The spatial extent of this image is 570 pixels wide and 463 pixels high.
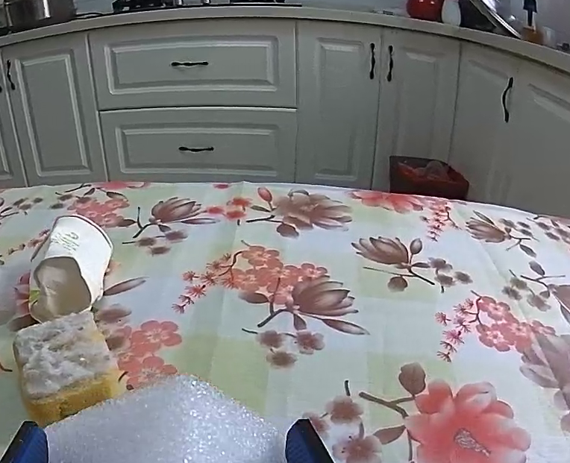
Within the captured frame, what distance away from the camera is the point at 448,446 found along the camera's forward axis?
21.1 centimetres

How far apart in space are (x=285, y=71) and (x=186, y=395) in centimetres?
157.0

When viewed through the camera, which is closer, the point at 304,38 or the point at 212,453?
the point at 212,453

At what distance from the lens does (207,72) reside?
1.562m

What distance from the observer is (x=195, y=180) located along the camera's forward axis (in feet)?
5.749

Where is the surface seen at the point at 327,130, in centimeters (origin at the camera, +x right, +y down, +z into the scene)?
(16.6, -37.0, 165.6)

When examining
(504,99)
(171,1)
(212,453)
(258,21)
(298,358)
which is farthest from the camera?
(171,1)

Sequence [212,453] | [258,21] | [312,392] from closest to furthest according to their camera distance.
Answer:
[212,453], [312,392], [258,21]

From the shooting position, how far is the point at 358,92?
5.213ft

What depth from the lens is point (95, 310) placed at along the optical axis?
28.5 cm

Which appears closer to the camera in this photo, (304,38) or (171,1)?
(304,38)

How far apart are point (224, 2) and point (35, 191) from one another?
1.405 metres

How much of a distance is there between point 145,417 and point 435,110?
5.538 ft

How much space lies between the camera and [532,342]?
0.292 meters

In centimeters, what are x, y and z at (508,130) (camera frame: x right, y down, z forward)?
(64.4, -30.3, 118.1)

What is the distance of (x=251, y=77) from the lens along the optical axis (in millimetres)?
1572

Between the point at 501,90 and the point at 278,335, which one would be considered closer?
the point at 278,335

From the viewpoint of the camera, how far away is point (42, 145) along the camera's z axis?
1673mm

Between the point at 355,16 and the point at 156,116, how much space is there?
811 mm

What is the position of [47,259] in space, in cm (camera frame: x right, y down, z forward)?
(-14.4, 1.4, 25.4)

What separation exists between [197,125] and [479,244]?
55.07 inches

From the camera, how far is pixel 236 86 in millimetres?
1588

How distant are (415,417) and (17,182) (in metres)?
1.977
